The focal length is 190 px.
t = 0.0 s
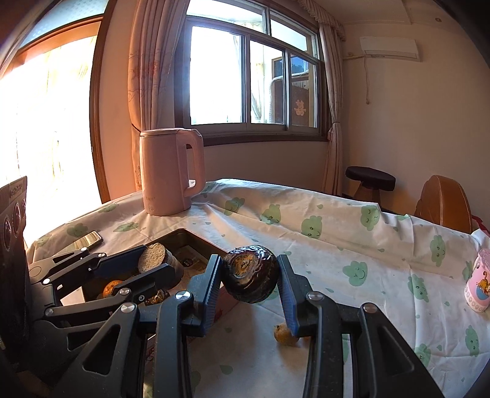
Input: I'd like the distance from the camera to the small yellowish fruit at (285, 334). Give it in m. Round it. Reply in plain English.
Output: The photo places the small yellowish fruit at (285, 334) at a depth of 0.15 m.
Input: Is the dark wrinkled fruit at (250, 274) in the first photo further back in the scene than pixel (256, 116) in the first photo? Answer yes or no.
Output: No.
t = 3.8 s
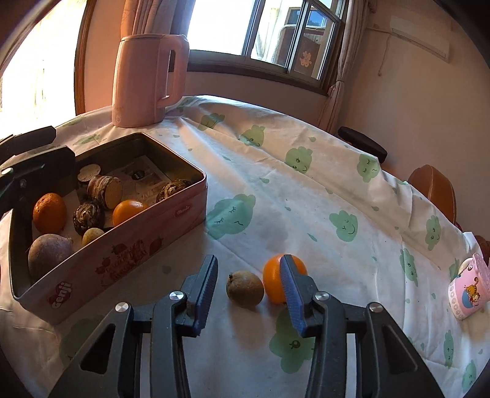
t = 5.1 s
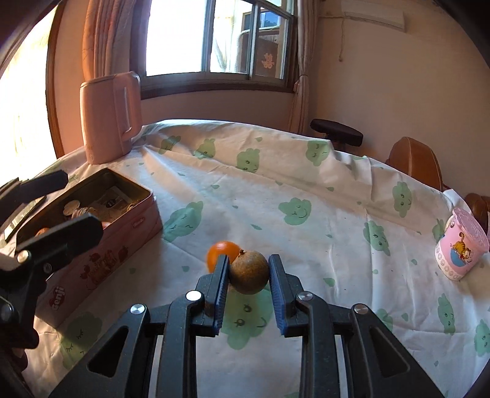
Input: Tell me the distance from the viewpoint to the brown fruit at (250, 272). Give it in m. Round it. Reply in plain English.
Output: The brown fruit at (250, 272) sits 0.10 m from the camera.
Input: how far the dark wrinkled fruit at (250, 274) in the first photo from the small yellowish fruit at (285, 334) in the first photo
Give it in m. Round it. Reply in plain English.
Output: From the dark wrinkled fruit at (250, 274) in the first photo to the small yellowish fruit at (285, 334) in the first photo it is 0.11 m.
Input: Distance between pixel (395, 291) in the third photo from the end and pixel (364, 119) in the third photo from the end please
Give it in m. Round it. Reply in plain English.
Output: The real-world distance between pixel (395, 291) in the third photo from the end and pixel (364, 119) in the third photo from the end is approximately 2.41 m.
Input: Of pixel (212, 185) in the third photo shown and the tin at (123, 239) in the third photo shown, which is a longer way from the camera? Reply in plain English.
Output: Depth comparison of pixel (212, 185) in the third photo shown and the tin at (123, 239) in the third photo shown: the farther is pixel (212, 185) in the third photo shown.
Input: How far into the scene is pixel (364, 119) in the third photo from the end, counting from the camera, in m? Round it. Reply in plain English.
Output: Measured from the camera, pixel (364, 119) in the third photo from the end is 1.82 m away.
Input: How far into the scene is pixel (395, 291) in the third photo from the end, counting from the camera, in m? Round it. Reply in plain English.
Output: Seen from the camera, pixel (395, 291) in the third photo from the end lies at a depth of 0.20 m.
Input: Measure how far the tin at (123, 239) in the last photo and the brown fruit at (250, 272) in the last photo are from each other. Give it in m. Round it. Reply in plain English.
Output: The distance from the tin at (123, 239) in the last photo to the brown fruit at (250, 272) in the last photo is 0.14 m.
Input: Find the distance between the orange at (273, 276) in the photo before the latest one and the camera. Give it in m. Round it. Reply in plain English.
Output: The distance from the camera to the orange at (273, 276) in the photo before the latest one comes out to 0.13 m.
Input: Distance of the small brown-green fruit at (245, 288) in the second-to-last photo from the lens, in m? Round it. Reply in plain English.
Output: The small brown-green fruit at (245, 288) in the second-to-last photo sits 0.12 m from the camera.
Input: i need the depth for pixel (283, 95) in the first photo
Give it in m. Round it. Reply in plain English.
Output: Pixel (283, 95) in the first photo has a depth from the camera of 1.59 m.
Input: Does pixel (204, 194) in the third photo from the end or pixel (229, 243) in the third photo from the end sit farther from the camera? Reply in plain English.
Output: Out of pixel (204, 194) in the third photo from the end and pixel (229, 243) in the third photo from the end, the one further from the camera is pixel (204, 194) in the third photo from the end.
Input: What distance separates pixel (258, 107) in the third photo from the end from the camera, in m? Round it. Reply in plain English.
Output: Pixel (258, 107) in the third photo from the end lies at roughly 1.48 m from the camera.
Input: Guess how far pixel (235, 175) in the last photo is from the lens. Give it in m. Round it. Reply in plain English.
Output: Seen from the camera, pixel (235, 175) in the last photo lies at a depth of 0.30 m.
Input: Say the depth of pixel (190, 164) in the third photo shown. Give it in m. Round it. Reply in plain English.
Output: Relative to the camera, pixel (190, 164) in the third photo shown sits at a depth of 0.32 m.
